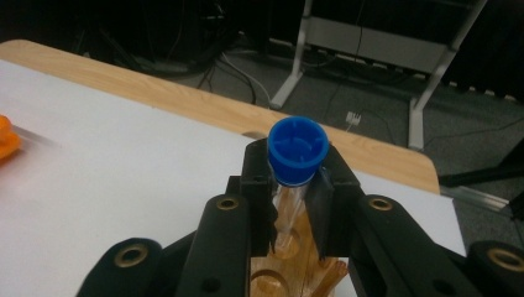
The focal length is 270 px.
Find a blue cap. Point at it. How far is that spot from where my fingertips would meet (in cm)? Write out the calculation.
Where the fingertips would meet: at (282, 163), depth ≈ 11.2 cm
Blue cap: at (297, 139), depth ≈ 9.0 cm
Forward = object depth - fingertip depth = 9.0 - 11.2 = -2.2 cm
Right of the fingertips ≈ 0.3 cm
Down from the fingertips ≈ -1.0 cm
Distance = √(forward² + right² + down²) = √((-2.2)² + 0.3² + (-1.0)²) = 2.4 cm
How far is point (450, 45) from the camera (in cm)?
128.5
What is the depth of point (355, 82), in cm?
177.5
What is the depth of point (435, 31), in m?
1.492
